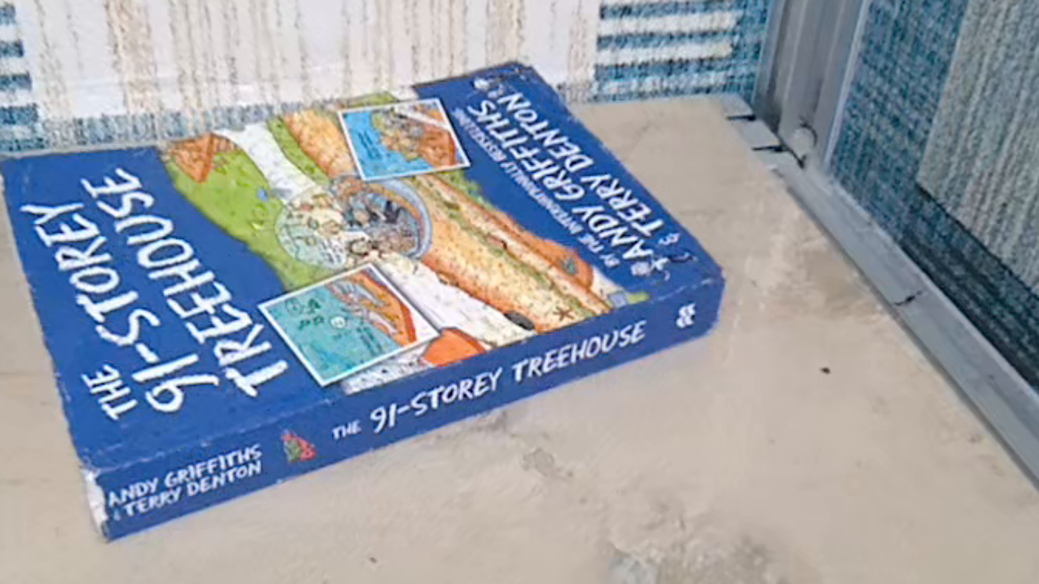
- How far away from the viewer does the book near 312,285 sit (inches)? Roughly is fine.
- 12 in
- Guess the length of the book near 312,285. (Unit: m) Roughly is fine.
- 0.19 m
